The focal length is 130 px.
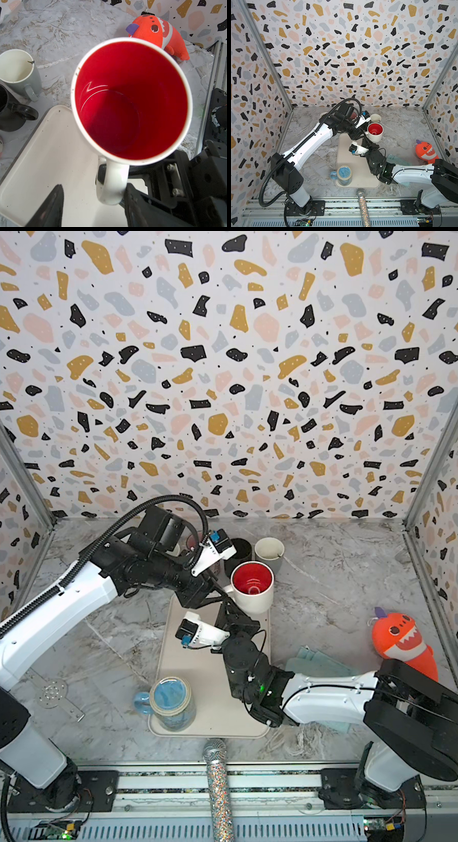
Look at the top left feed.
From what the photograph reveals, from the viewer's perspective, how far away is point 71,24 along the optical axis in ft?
1.48

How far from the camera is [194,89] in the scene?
47.9 centimetres

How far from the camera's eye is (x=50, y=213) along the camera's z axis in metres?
0.06

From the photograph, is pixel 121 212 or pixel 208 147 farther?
pixel 121 212

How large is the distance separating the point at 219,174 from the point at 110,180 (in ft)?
0.27

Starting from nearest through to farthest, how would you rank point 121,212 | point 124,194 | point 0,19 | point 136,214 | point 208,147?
point 136,214 < point 124,194 < point 208,147 < point 121,212 < point 0,19

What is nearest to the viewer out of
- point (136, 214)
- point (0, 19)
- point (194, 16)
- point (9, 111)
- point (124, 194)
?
point (136, 214)

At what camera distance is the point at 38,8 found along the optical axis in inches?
17.39

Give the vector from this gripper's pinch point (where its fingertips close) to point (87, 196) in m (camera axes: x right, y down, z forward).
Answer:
(-0.049, 0.135, 0.205)

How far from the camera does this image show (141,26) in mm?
392

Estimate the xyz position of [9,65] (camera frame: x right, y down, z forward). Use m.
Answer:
(-0.243, -0.104, 0.268)

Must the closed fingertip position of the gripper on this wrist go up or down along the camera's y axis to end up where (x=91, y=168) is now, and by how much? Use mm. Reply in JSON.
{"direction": "down", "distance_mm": 77}

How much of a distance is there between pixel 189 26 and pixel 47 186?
0.73 meters

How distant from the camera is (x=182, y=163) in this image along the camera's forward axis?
0.430 feet

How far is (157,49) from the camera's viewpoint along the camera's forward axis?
93mm

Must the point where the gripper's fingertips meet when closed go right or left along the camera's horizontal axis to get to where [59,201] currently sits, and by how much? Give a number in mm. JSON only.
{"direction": "left", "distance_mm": 20}

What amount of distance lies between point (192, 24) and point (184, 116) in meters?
0.63

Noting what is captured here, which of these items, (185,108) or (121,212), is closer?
(185,108)

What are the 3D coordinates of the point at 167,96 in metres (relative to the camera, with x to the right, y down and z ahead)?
(0.042, -0.012, 0.110)

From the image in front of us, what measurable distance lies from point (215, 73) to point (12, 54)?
2.116ft

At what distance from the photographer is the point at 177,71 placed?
0.10m

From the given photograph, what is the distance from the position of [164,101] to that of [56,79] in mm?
351

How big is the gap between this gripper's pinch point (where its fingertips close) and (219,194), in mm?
90

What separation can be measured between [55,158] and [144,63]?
0.30 metres

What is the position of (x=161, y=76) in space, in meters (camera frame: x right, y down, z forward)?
(0.036, -0.027, 0.108)

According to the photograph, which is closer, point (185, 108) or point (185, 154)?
point (185, 108)

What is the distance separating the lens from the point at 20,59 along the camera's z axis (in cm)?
27.8
